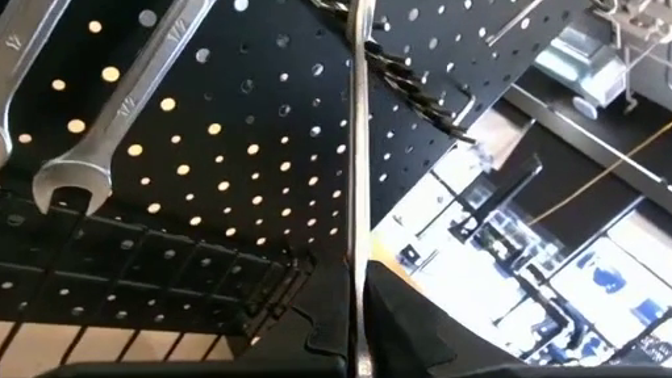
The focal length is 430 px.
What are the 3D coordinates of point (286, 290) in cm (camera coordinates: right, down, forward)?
(-3.7, 7.5, 31.0)

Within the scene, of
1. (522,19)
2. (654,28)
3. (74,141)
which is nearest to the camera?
(74,141)

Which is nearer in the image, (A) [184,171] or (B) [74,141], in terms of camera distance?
(B) [74,141]

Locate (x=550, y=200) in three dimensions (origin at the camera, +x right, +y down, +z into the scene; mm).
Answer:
(2034, 111, 4138)

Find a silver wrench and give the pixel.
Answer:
[359, 162]

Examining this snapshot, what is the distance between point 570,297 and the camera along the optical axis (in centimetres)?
367.0

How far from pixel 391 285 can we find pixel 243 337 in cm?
26.1

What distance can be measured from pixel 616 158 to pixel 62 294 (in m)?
4.70

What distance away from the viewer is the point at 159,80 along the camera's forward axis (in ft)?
0.51

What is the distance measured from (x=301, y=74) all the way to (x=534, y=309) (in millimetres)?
4026

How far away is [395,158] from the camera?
0.28 metres

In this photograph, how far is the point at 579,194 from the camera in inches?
159.26

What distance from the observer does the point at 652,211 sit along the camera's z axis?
372.0 cm

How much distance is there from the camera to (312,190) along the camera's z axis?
26.2 cm

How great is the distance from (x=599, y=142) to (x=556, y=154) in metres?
0.36

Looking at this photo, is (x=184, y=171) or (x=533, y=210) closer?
(x=184, y=171)

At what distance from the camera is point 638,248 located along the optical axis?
3.64m

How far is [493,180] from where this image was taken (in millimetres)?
4419
